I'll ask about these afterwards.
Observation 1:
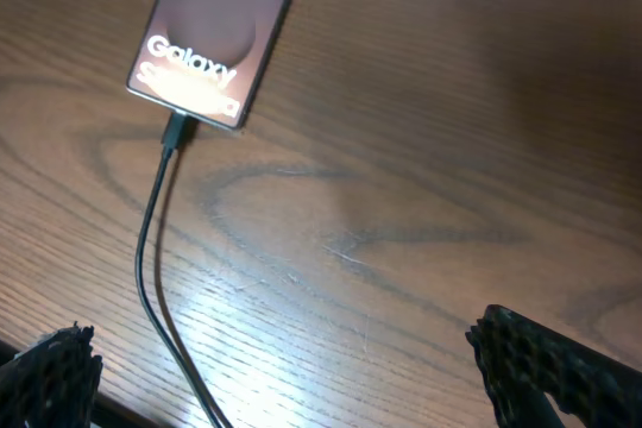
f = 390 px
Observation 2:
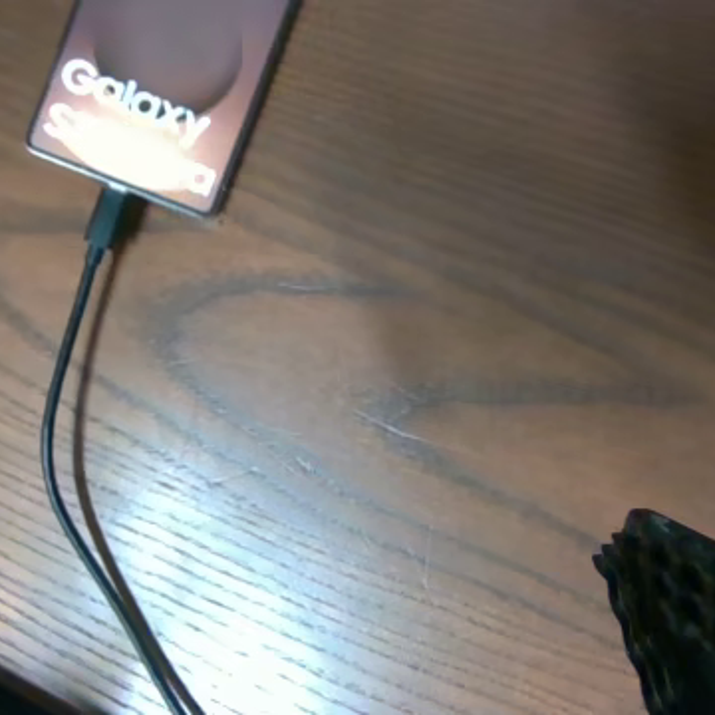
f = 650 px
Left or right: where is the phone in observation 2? left
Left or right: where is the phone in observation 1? left
